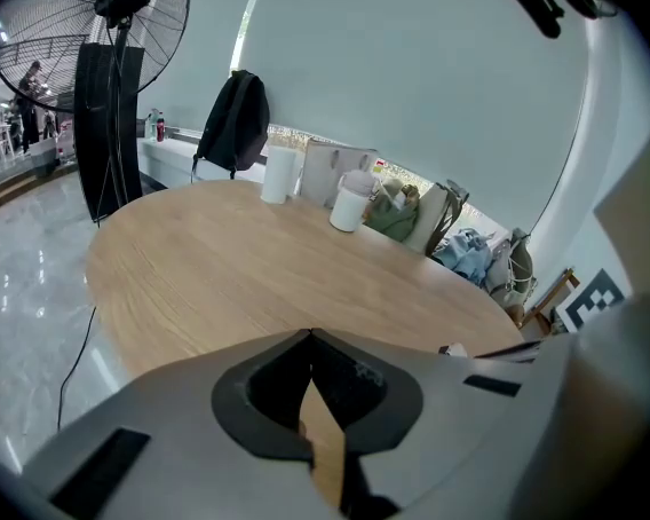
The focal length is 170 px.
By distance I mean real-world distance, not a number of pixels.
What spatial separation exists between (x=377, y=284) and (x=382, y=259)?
8.7cm

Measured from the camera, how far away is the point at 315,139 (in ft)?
2.247

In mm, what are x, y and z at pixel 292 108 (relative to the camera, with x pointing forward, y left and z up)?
(630, 138, 705)

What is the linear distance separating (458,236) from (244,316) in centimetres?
75.8

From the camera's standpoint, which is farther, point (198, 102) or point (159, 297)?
point (198, 102)

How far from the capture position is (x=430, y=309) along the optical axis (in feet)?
0.925

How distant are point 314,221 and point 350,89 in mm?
635

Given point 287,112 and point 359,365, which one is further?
point 287,112

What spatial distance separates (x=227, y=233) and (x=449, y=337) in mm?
403

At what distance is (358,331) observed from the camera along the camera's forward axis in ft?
0.676

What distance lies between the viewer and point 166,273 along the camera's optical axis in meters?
0.164

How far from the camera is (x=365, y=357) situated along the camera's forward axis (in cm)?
7.6

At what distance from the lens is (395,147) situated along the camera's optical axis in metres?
0.603

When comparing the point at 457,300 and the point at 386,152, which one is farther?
the point at 386,152

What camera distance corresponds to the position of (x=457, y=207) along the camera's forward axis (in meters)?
0.456

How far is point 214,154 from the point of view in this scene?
0.640m

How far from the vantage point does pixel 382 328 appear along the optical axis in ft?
0.725

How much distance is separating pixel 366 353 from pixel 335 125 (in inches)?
32.67

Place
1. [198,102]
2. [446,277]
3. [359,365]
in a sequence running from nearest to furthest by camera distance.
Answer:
1. [359,365]
2. [446,277]
3. [198,102]

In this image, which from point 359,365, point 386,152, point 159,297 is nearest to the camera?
point 359,365

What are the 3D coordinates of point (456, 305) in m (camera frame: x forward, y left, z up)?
(0.317, -0.273, -0.096)

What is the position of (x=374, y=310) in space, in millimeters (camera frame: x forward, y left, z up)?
(241, -71, -72)

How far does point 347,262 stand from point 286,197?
0.871ft
